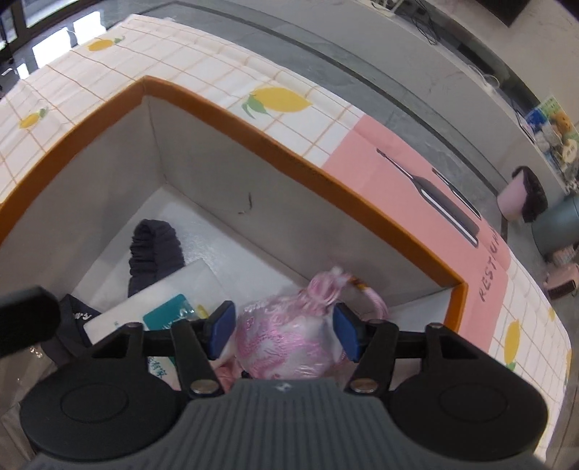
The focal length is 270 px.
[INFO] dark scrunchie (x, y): 153,249
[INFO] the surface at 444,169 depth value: 95.1 cm.
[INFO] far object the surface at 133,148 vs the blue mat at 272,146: Blue mat not visible.
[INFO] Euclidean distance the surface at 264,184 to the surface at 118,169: 8.9 cm.
